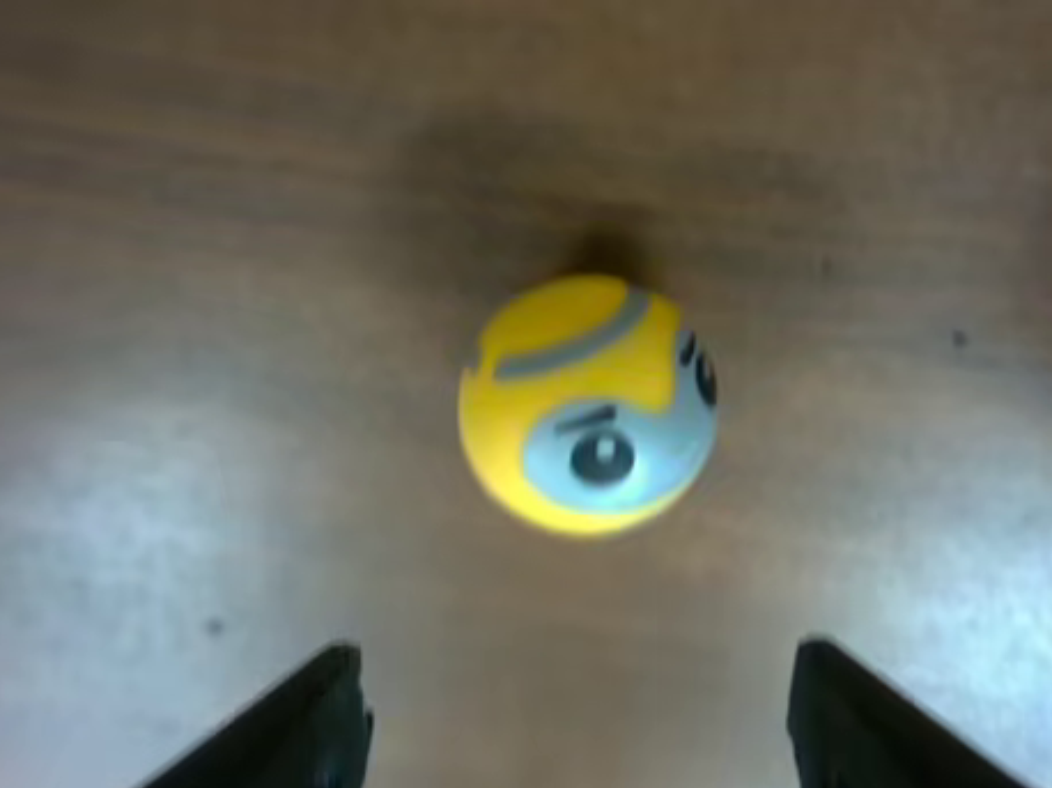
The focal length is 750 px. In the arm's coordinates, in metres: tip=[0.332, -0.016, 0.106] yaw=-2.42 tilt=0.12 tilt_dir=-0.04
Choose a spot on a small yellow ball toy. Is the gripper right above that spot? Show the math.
Small yellow ball toy: at (591, 375)
Going straight down, the gripper lands at: (608, 479)
Offset right in the image ≈ -0.003 m
Offset up in the image ≈ 0.020 m
Image right, in the arm's axes = (cos(yaw), sin(yaw)) = (cos(-2.42), sin(-2.42)) = (-0.751, -0.661)
Image up, in the arm's axes = (-sin(yaw), cos(yaw)) = (0.661, -0.751)
Move = offset right × image right + offset up × image up = -0.003 × (-0.751, -0.661) + 0.020 × (0.661, -0.751) = (0.015, -0.013) m
Goal = tip + move = (0.332, -0.016) + (0.015, -0.013) = (0.347, -0.029) m
Length of the move = √(0.015² + (-0.013)²) = 0.01985 m
Lined up (within 0.02 m)? 0.01985 < 0.02, so yes
